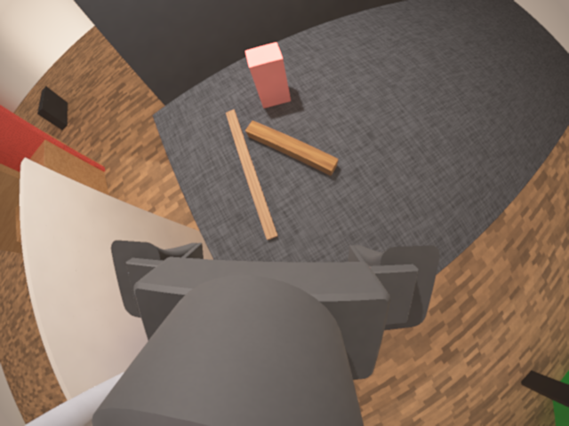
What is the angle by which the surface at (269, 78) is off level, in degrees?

90 deg

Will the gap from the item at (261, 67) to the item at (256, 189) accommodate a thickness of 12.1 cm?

no

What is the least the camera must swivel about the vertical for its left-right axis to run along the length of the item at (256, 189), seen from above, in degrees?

70 deg

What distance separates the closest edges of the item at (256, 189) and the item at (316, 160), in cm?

0.8 cm

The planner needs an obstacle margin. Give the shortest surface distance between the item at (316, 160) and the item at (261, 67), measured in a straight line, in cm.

4.6 cm

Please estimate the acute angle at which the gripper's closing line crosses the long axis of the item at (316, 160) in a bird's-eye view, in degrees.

30 deg

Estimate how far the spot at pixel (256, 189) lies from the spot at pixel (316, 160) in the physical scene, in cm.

11.1 cm

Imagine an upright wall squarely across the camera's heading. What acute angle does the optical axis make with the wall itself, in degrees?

15 deg

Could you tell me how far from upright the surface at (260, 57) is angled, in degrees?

90 deg

